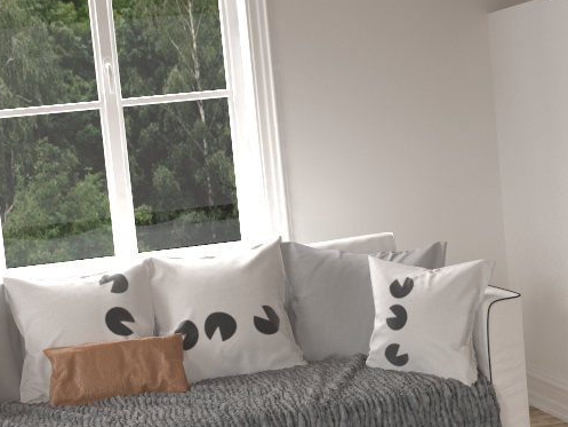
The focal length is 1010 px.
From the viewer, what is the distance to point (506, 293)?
2.93 m

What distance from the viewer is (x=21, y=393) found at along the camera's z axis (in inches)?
116

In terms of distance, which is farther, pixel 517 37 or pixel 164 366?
pixel 517 37

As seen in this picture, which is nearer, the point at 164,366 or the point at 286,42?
the point at 164,366

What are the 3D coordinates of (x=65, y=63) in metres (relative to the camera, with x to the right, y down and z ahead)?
(-0.84, -0.58, 3.85)

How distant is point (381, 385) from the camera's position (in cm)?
287

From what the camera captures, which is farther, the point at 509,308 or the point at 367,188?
the point at 367,188

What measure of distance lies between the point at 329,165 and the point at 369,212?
245 mm

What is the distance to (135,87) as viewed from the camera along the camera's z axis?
392 centimetres

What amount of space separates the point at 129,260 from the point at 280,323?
100cm

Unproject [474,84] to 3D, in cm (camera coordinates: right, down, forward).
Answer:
(75, -51, 407)

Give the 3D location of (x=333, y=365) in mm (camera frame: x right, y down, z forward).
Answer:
(147, 461, 3097)

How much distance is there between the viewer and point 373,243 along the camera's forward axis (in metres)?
3.44

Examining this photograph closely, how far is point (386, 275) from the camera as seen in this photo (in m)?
3.03

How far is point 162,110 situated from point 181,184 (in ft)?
0.99

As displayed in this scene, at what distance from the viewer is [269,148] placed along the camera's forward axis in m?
3.89

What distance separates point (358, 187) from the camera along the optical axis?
3968mm

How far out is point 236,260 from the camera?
126 inches

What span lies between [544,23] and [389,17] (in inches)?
23.5

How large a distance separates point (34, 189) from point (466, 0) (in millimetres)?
1840

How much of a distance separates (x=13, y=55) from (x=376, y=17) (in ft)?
4.60
